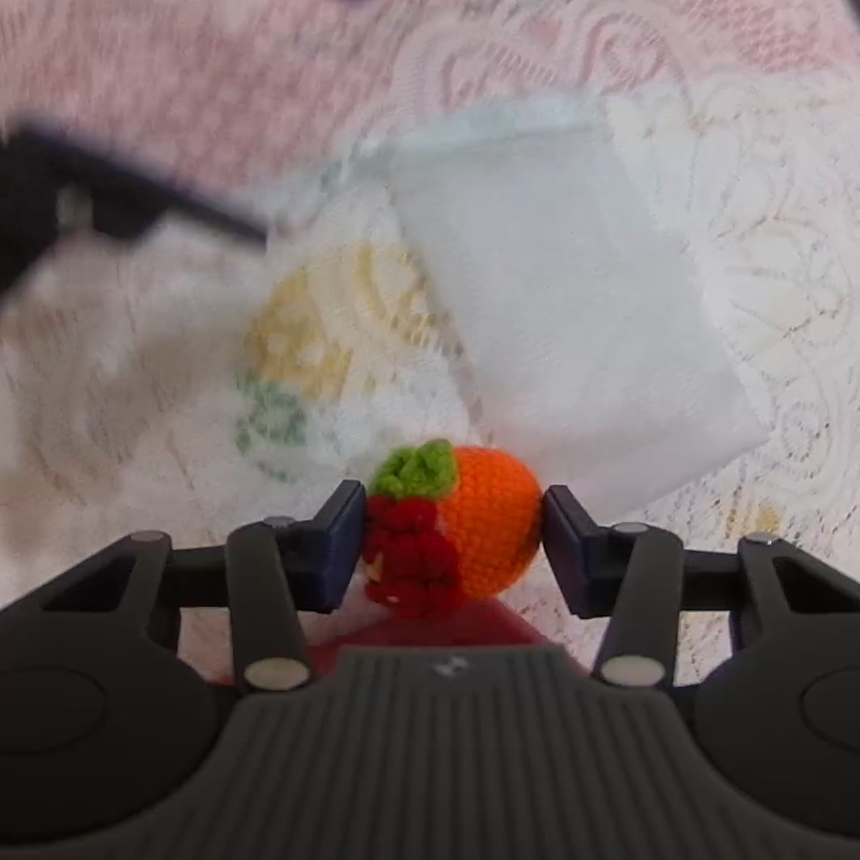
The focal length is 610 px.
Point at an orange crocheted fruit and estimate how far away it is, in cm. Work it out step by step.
Location: (490, 516)
Edges: (485, 596), (490, 448)
Apparent size = √((490 - 485)² + (596 - 448)²) = 148 px
Real size ≈ 3.6 cm
Depth = focal length × real size / apparent size = 610 × 3.6 / 148 = 14.8 cm
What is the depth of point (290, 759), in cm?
4.3
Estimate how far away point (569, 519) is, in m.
0.122
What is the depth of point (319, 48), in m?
0.178
